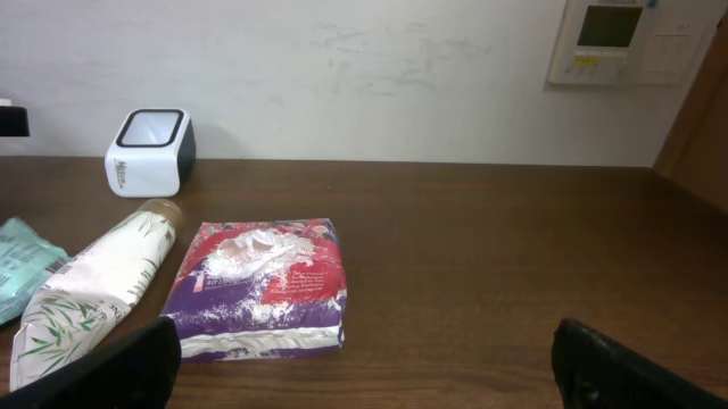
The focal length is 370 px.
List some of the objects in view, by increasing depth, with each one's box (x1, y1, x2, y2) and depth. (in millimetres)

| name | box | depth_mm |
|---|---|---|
| purple red plastic package | [162, 219, 347, 361] | 268 |
| white leaf-patterned tube | [9, 199, 182, 391] | 286 |
| teal plastic package | [0, 218, 69, 325] | 312 |
| white black scanner box | [105, 109, 196, 198] | 473 |
| white wall intercom panel | [548, 0, 718, 85] | 549 |

